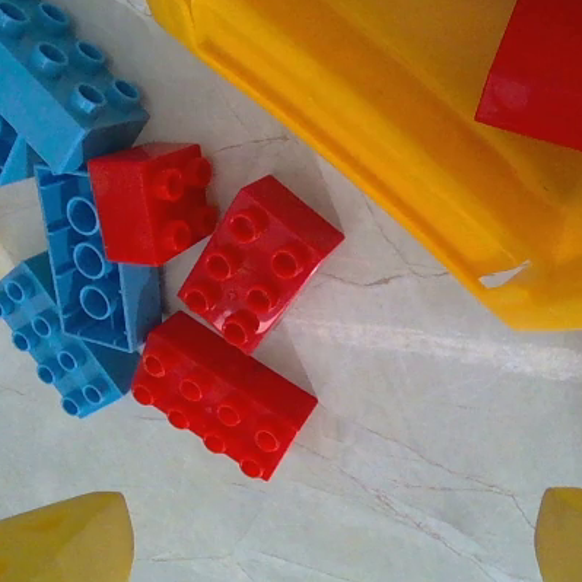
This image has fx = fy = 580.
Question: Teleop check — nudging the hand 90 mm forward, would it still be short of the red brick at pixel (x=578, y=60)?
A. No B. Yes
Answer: A

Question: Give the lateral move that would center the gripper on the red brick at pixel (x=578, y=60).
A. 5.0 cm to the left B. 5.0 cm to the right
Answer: B

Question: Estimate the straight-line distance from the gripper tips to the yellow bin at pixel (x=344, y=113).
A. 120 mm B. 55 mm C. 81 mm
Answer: C

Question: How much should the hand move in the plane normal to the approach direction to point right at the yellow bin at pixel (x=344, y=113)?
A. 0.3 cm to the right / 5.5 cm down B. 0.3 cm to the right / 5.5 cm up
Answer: B

